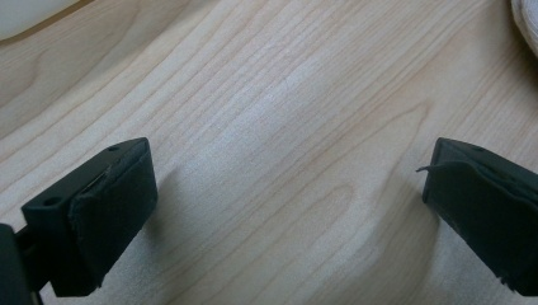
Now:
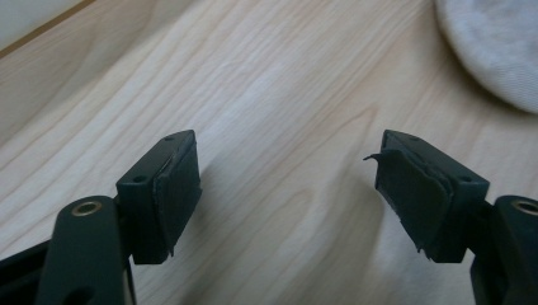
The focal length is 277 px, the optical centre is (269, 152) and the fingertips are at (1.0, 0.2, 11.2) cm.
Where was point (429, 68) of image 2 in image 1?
[495, 65]
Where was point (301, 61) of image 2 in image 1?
[350, 48]
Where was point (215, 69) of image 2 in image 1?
[258, 50]
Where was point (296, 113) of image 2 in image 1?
[342, 102]
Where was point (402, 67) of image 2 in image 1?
[464, 62]
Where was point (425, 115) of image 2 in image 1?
[487, 115]
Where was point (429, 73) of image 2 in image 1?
[494, 70]
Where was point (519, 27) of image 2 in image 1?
out of view
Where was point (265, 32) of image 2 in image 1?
[313, 15]
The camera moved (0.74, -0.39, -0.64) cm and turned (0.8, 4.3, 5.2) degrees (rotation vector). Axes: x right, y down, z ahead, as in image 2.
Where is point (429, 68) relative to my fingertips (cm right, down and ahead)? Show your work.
Same point in image 1: (495, 65)
Lens distortion: small
With the camera's turn undone = (495, 65) rotated by (-0.8, -4.3, -5.2) degrees = (454, 56)
Disparity in x = 454 - 429 = 25 px
Pixels from centre = 454 - 269 = 185 px
Depth = (focal length × move right - pixels from centre × move ahead) / disparity = (277 × 0.74 - 185 × (-0.64)) / 25 = (204.98 - (-118.4)) / 25 = 323.38 / 25 = 12.9 cm
Right of the camera ≈ 7.6 cm
Down from the camera ≈ -4.0 cm
Offset = (right, down, depth) - fingertips = (7.6, -4.0, 12.9) - (1.0, 0.2, 11.2) = (6.6, -4.2, 1.7) cm
If I closed now, would that point be between the fingertips? no
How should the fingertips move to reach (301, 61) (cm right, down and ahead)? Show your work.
Same point in image 1: (350, 48)
Lens distortion: small
With the camera's turn undone = (350, 48) rotated by (-0.8, -4.3, -5.2) degrees = (318, 48)
Disparity in x = 318 - 301 = 17 px
Pixels from centre = 318 - 269 = 49 px
Depth = (focal length × move right - pixels from centre × move ahead) / disparity = (277 × 0.74 - 49 × (-0.64)) / 17 = (204.98 - (-31.36)) / 17 = 236.34 / 17 = 13.9 cm
Right of the camera = (x - centre x) × depth / focal length = (301 - 269) × 13.9 / 277 = 1.6 cm
Down from the camera = (y - centre y) × depth / focal length = (61 - 152) × 13.9 / 277 = -4.6 cm
Offset = (right, down, depth) - fingertips = (1.6, -4.6, 13.9) - (1.0, 0.2, 11.2) = (0.6, -4.8, 2.7) cm
If I closed now, would that point be between the fingertips? no
